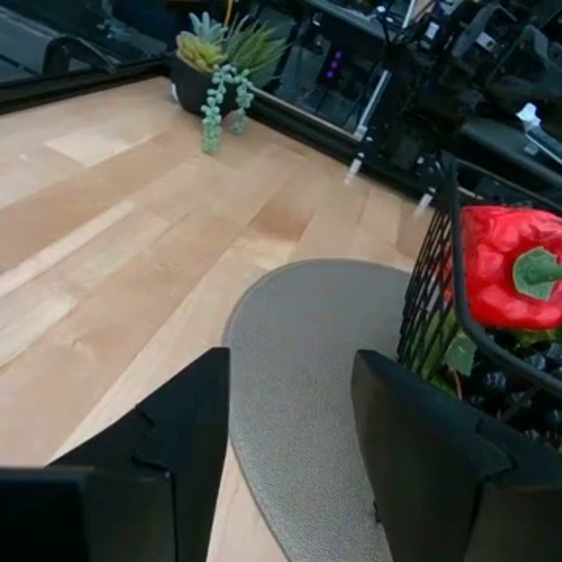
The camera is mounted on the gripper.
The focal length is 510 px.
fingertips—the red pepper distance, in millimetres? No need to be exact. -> Approximately 220 mm.
